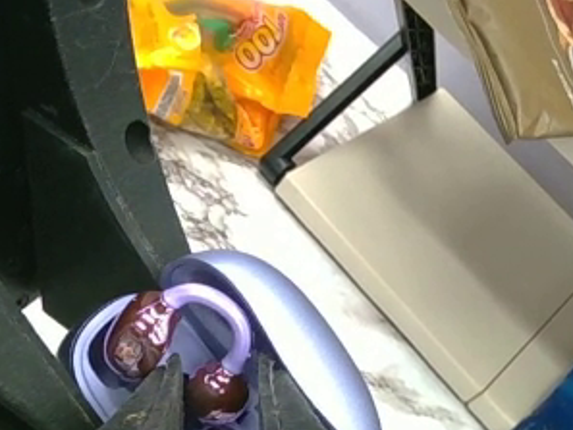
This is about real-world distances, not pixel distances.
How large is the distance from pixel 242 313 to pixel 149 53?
45.8 centimetres

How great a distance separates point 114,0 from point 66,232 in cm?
5.1

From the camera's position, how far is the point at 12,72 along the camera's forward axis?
0.493ft

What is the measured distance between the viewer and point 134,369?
0.143 m

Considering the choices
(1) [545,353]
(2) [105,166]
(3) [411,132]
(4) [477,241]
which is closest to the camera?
(2) [105,166]

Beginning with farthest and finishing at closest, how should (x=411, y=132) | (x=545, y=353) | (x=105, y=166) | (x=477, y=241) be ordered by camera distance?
(x=411, y=132) > (x=477, y=241) > (x=545, y=353) > (x=105, y=166)

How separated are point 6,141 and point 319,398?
0.083 m

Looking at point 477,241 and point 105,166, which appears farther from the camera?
point 477,241

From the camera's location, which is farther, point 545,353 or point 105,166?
point 545,353

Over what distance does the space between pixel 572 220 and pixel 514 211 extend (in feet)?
0.225

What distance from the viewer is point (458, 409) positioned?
58.6cm

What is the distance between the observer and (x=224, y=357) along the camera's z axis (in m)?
0.146

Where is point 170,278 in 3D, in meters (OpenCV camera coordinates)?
(-0.024, 0.013, 0.153)

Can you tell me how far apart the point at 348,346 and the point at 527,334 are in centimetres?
15.8

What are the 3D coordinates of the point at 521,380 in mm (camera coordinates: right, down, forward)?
(184, 131, 593)

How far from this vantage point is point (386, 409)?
56.0 cm

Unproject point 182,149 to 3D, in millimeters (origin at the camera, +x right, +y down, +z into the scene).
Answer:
(-86, -53, 628)

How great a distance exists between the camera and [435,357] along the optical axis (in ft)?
1.928

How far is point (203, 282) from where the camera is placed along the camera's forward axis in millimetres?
149

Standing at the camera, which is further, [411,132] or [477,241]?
[411,132]

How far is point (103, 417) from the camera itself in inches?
5.63

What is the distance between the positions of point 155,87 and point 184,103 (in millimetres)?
26

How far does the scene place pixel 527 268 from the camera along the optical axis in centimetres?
67.2
